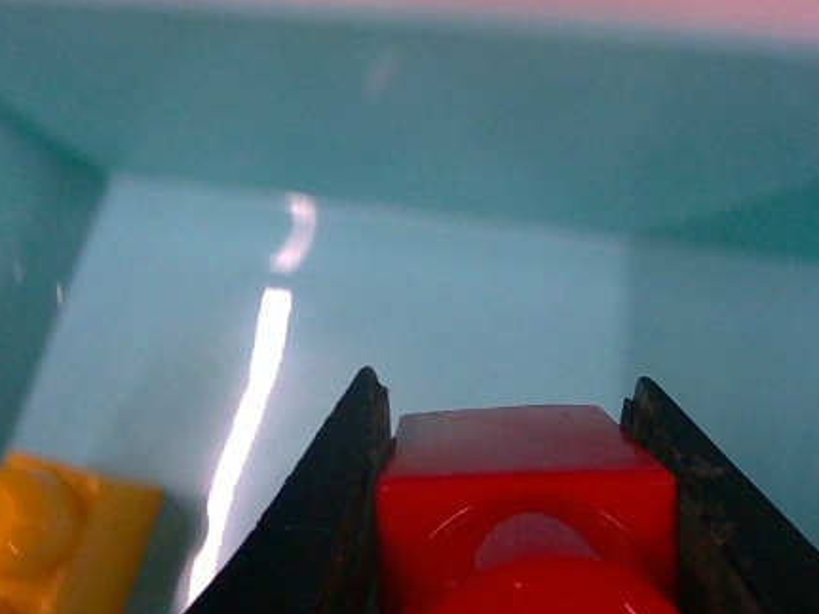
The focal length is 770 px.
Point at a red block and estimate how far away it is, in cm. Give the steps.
Pixel: (525, 508)
Opposite edges: (379, 537), (675, 537)
Size in pixels = 675 − 379 = 296 px
Physical size ≈ 2.9 cm
Depth = focal length × physical size / size in pixels = 770 × 2.9 / 296 = 7.5 cm
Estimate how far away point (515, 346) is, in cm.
24.8
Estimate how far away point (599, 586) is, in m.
0.064
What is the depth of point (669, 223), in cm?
23.1
